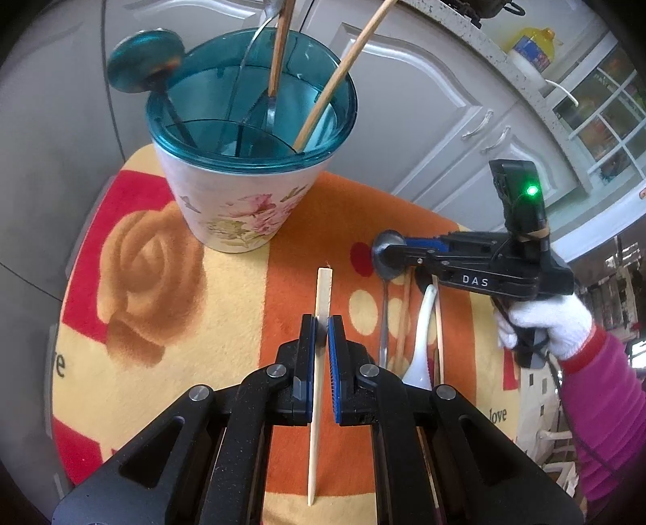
**Question:** what is distance of pixel [149, 160] to the camera
**Answer:** 200 mm.

**Question:** What depth does the camera see pixel [523, 220] at?
**Answer:** 133 mm.

**Question:** Is pixel [449, 354] at a shallower depth than pixel [165, 359]? Answer yes or no.
**Answer:** No.

**Question:** How far away does pixel [325, 211] sit from the point where this was shot?
**Answer:** 249 mm.

**Question:** At what distance from the camera does pixel [455, 351] appear?
**Answer:** 244 mm.

